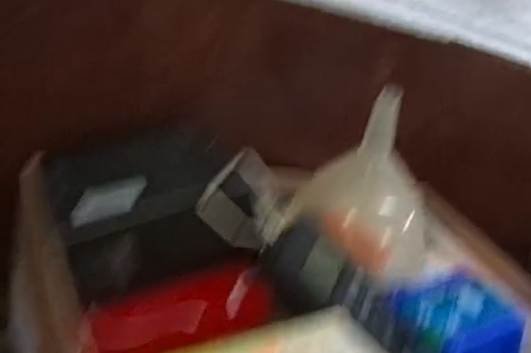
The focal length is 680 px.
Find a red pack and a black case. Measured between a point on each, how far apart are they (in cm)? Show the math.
Red pack: pixel (179, 318), depth ≈ 29.6 cm
Black case: pixel (125, 201), depth ≈ 29.8 cm
Difference in the image plane ≈ 5.9 cm
Depth difference = 29.8 − 29.6 = 0.2 cm
Straight-line distance = √(difference in the image plane² + depth difference²) = √(5.9² + 0.2²) = 5.9 cm
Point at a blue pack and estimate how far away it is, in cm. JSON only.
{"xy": [459, 318], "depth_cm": 34.6}
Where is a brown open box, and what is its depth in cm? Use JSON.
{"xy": [44, 282], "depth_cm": 29.2}
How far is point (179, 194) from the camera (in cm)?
30.1
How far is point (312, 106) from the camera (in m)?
0.45
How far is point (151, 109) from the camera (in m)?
0.39
